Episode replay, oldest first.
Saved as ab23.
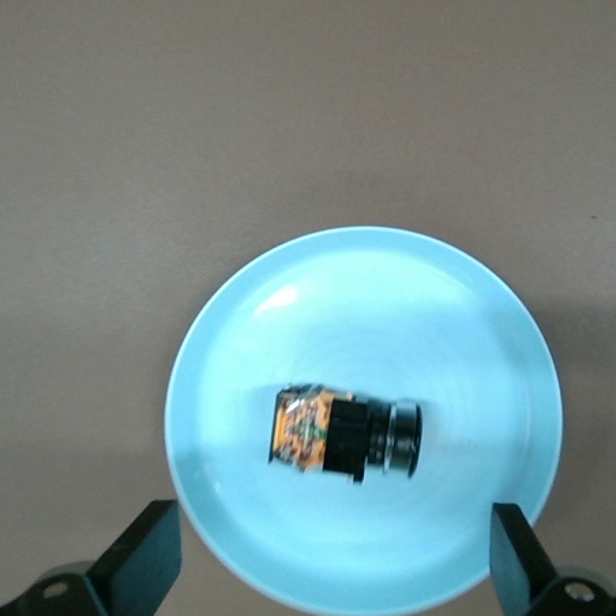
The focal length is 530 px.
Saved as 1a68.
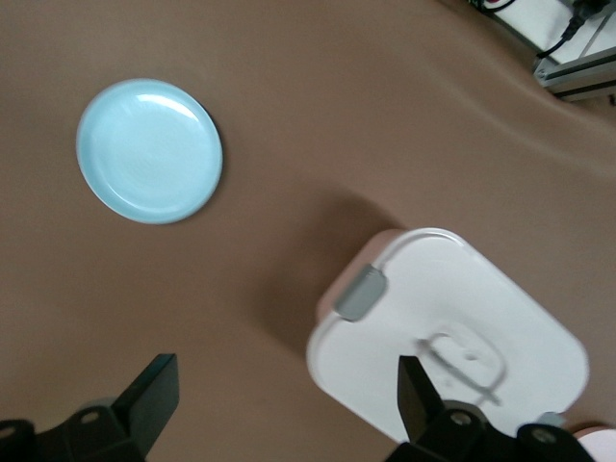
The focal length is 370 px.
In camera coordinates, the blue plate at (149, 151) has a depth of 19.8 in.
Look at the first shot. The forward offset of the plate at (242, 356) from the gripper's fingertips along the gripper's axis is 3.7 in.
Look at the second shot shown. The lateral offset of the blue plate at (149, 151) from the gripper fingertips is 8.2 in left.
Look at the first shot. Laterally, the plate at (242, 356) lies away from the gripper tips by 2.0 in left.
